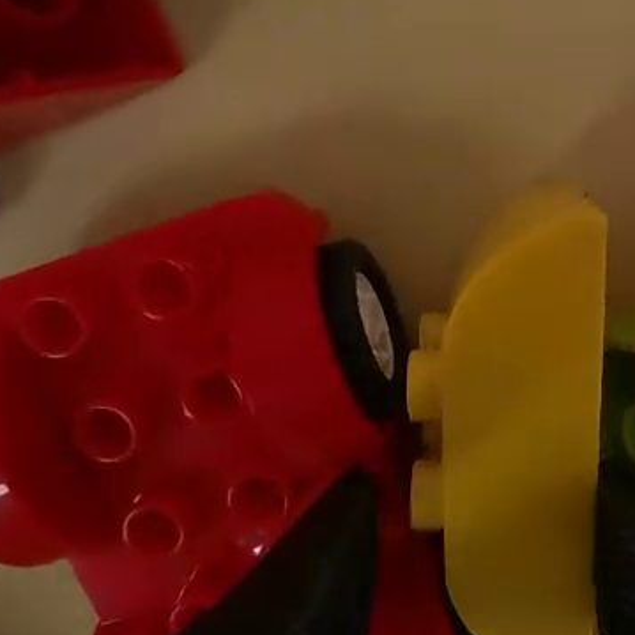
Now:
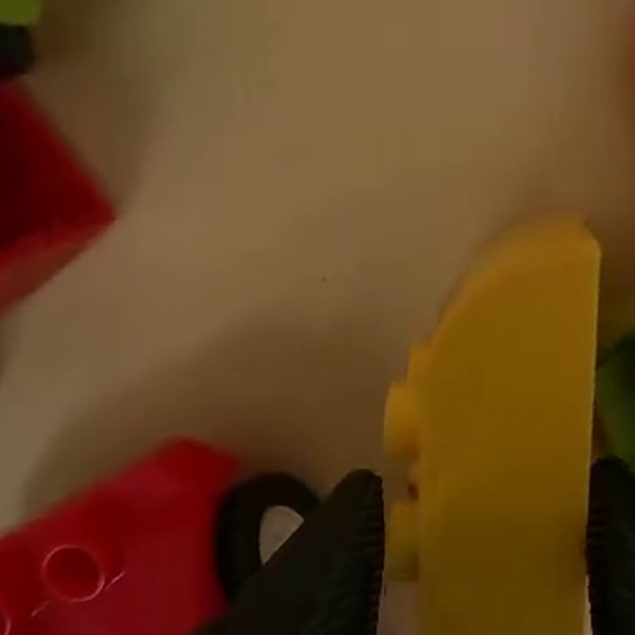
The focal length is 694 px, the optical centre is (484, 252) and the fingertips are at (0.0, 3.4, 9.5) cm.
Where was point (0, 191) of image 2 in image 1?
[83, 15]
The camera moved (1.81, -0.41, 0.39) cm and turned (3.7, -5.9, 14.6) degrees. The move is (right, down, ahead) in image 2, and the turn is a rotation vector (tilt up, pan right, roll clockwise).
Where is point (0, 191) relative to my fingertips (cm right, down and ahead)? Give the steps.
In image 1: (83, 15)
Lens distortion: small
Without the rotation = (83, 15) rotated by (-3.7, 5.9, -14.6) degrees = (140, 167)
Parallax in x = 140 - 0 = 140 px
Pixels from centre = 140 - 484 = -344 px
Depth = (focal length * move right - pixels from centre * move ahead) / parallax = (694 * 1.81 - (-344) * 0.39) / 140 = (1256.14 - (-134.16)) / 140 = 1390.3 / 140 = 9.9 cm
Right of the camera = (x - centre x) * depth / focal length = (0 - 484) * 9.9 / 694 = -6.9 cm
Down from the camera = (y - centre y) * depth / focal length = (191 - 252) * 9.9 / 694 = -0.9 cm
Offset = (right, down, depth) - fingertips = (-6.9, -0.9, 9.9) - (0.0, 3.4, 9.5) = (-6.9, -4.3, 0.4) cm
Between the fingers? no
